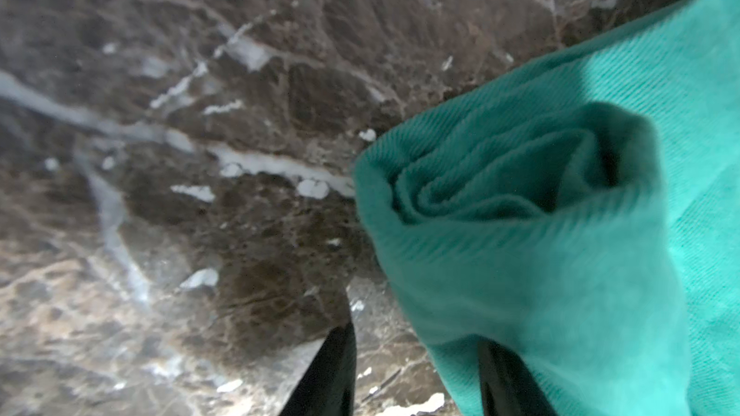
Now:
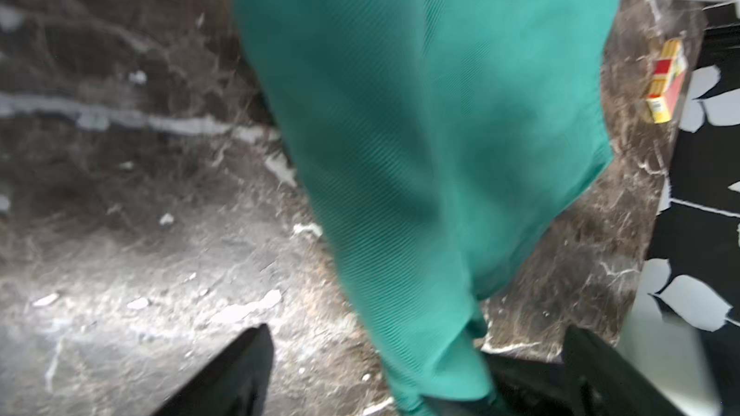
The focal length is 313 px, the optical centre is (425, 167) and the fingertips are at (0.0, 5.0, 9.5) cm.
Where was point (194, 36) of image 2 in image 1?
[436, 85]
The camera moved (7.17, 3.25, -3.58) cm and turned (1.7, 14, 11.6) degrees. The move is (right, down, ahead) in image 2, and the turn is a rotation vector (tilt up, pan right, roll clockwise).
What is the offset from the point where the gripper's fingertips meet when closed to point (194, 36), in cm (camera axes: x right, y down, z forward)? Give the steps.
In image 1: (436, 85)
Lens distortion: small
With the camera's turn undone = (436, 85) rotated by (-1.7, -14, -11.6) degrees = (343, 100)
Parallax in x = 343 - 194 = 149 px
Pixels from centre = 343 - 425 = -82 px
Depth = (focal length * move right - pixels from centre * move ahead) / parallax = (313 * 7.17 - (-82) * (-3.58)) / 149 = (2244.21 - 293.56) / 149 = 1950.65 / 149 = 13.1 cm
Right of the camera ≈ -9.7 cm
Down from the camera ≈ -5.2 cm
From the fingertips = (right, down, depth) - fingertips = (-9.7, -5.2, 13.1) - (0.0, 5.0, 9.5) = (-9.7, -10.2, 3.6) cm
Between the fingers? no
